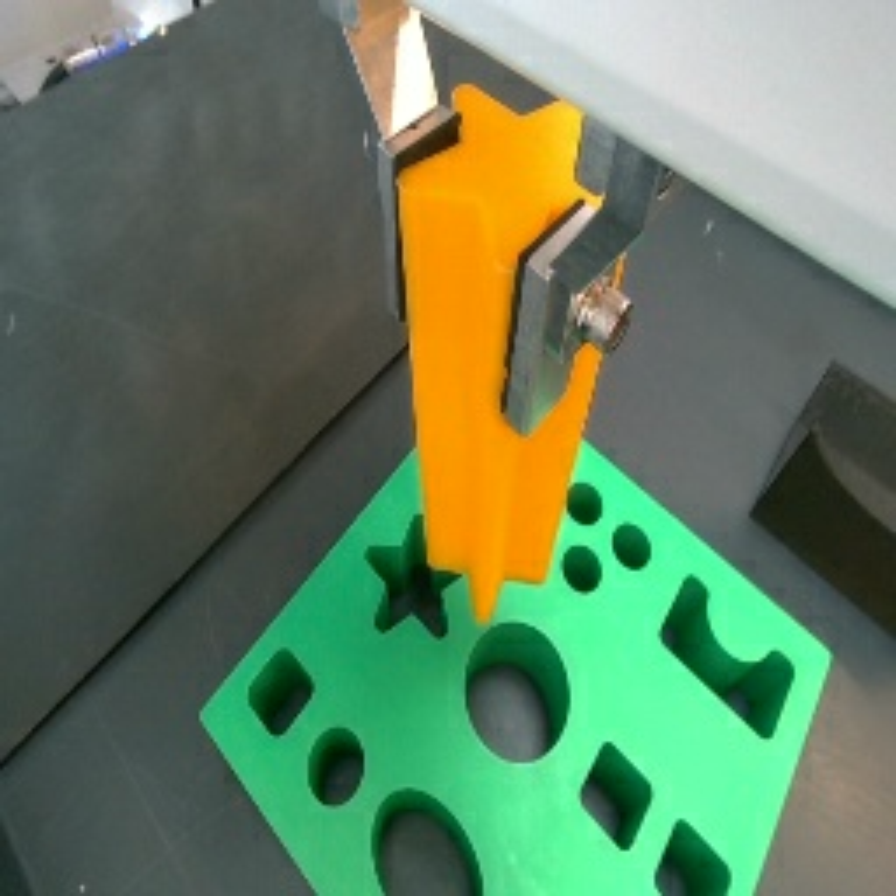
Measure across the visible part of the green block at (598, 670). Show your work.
True size ≈ 30.0 cm
Edge pixels: (236, 670), (824, 670)
Apparent size = 824 − 236 = 588 px
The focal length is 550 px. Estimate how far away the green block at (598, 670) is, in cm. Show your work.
Distance = focal length × true size ÷ apparent size = 550 × 30.0 ÷ 588 = 28.1 cm
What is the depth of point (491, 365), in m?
0.135
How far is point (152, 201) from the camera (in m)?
0.319
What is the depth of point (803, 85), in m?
0.062
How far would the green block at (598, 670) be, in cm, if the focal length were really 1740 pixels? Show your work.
Distance = focal length × true size ÷ apparent size = 1740 × 30.0 ÷ 588 = 88.8 cm
